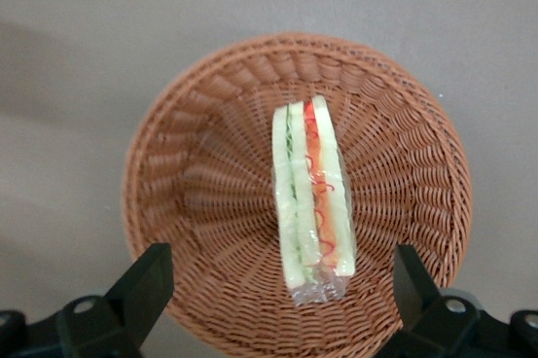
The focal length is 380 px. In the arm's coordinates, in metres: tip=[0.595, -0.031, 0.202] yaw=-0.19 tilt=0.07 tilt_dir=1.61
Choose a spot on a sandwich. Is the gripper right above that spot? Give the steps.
Sandwich: pixel (311, 196)
Where the gripper would land: (298, 189)
Gap right in the picture ≈ 0.010 m
Gap up in the picture ≈ -0.004 m
Picture right, in the arm's axes = (cos(yaw), sin(yaw)) = (cos(-0.19), sin(-0.19)) = (0.982, -0.189)
Picture up, in the arm's axes = (-sin(yaw), cos(yaw)) = (0.189, 0.982)
Move = gap right × picture right + gap up × picture up = 0.010 × (0.982, -0.189) + (-0.004) × (0.189, 0.982) = (0.009, -0.006) m
New position = tip + move = (0.595, -0.031) + (0.009, -0.006) = (0.604, -0.037) m
Distance to move = √(0.009² + (-0.006)²) = 0.011 m
Lined up (within 0.02 m)? 0.011 < 0.02, so yes
